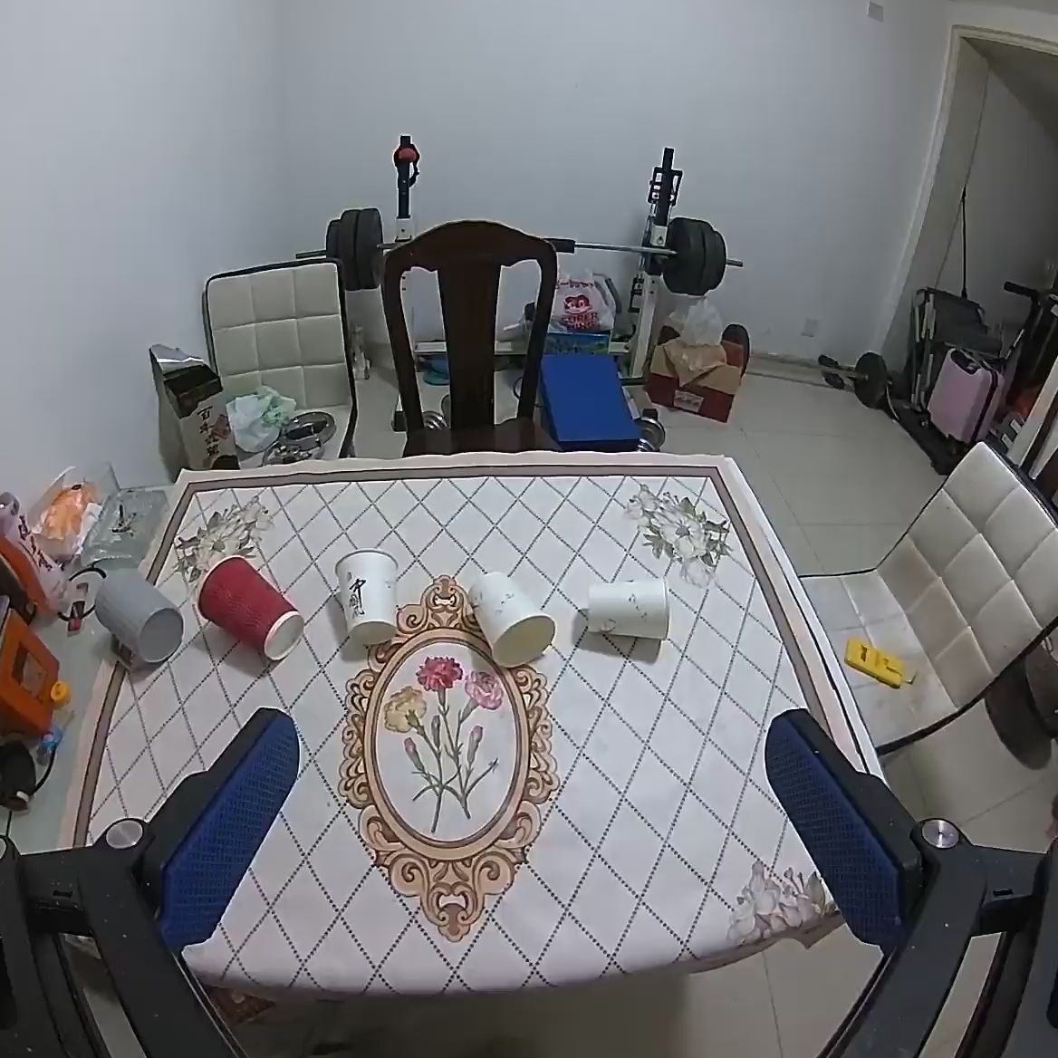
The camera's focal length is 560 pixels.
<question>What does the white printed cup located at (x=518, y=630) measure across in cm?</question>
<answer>6.1 cm</answer>
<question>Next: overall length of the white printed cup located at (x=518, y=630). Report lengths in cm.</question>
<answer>10.4 cm</answer>
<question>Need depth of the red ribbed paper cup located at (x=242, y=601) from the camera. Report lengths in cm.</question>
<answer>54.6 cm</answer>
